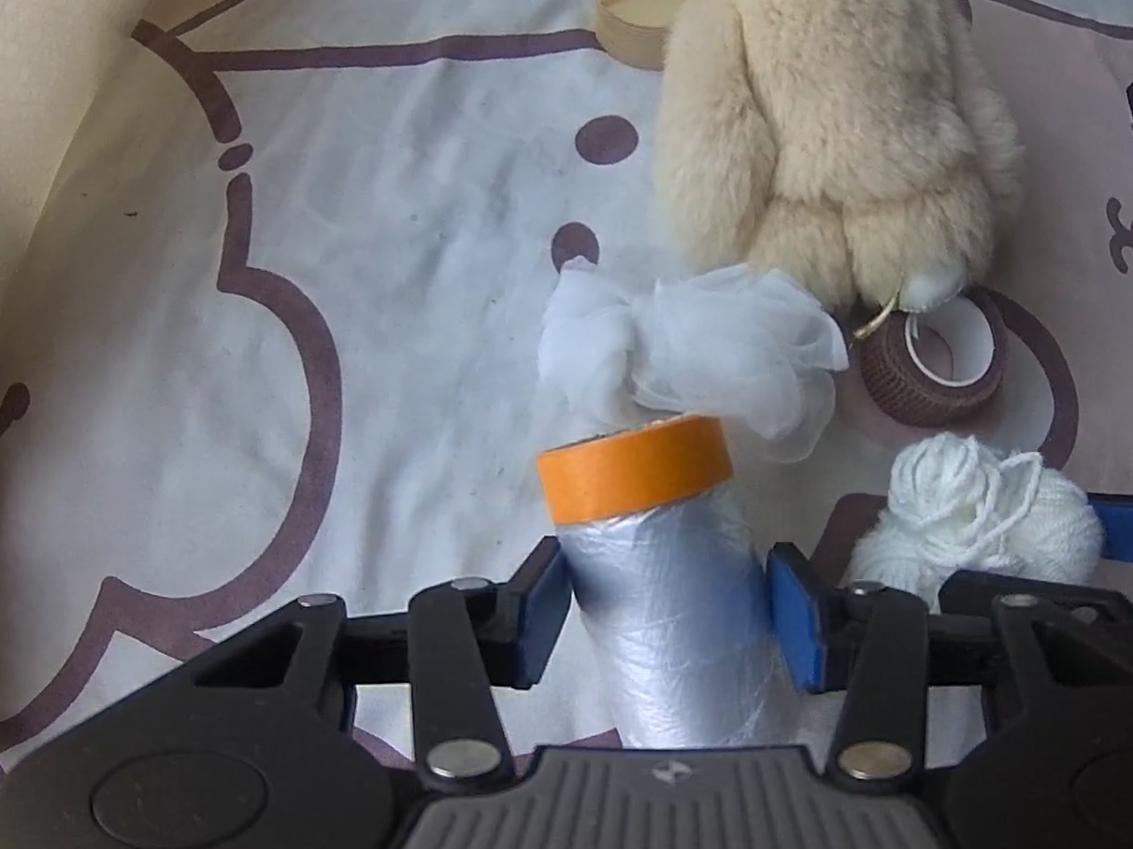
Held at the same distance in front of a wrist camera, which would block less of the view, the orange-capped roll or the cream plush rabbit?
The orange-capped roll.
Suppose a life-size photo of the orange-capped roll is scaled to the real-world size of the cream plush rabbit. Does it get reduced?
No.
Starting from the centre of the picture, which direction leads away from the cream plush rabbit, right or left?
Left.
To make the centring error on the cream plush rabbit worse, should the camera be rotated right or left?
Left.
